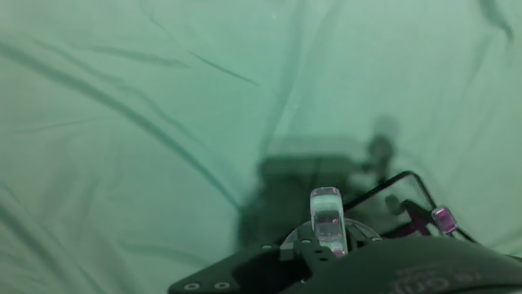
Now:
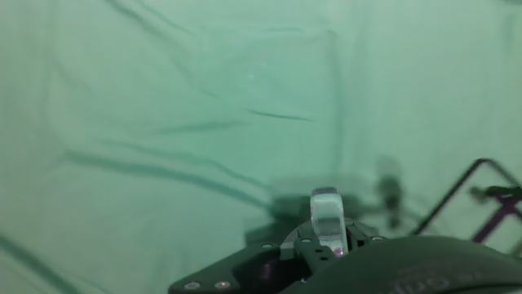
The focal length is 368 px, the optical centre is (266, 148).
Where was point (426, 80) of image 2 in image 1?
[381, 78]
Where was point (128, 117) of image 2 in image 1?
[69, 23]
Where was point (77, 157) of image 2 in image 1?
[8, 49]
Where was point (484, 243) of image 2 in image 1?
hidden
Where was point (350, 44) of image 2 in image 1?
[317, 17]
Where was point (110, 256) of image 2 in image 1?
[19, 159]
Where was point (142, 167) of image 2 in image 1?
[71, 79]
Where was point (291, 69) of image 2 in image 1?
[250, 24]
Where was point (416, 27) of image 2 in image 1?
[389, 20]
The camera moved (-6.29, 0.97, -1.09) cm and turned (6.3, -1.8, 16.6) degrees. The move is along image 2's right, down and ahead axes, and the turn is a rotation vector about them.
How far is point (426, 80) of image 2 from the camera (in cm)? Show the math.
Same point in image 1: (381, 78)
Lens distortion: small
With the camera's turn undone = (381, 78) rotated by (-6.3, 1.8, -16.6) degrees = (372, 87)
Disparity in x = 372 - 426 = -54 px
Pixels from centre = 372 - 266 = 106 px
Depth = (focal length * move right - pixels from centre * move ahead) / disparity = (368 * (-6.29) - 106 * (-1.09)) / (-54) = (-2314.72 - (-115.54)) / (-54) = -2199.18 / (-54) = 40.7 cm
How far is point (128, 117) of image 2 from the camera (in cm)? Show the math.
Same point in image 1: (69, 23)
Lens distortion: small
With the camera's turn undone = (69, 23) rotated by (-6.3, 1.8, -16.6) degrees = (67, 125)
Disparity in x = 67 - 128 = -61 px
Pixels from centre = 67 - 266 = -199 px
Depth = (focal length * move right - pixels from centre * move ahead) / disparity = (368 * (-6.29) - (-199) * (-1.09)) / (-61) = (-2314.72 - 216.91) / (-61) = -2531.63 / (-61) = 41.5 cm
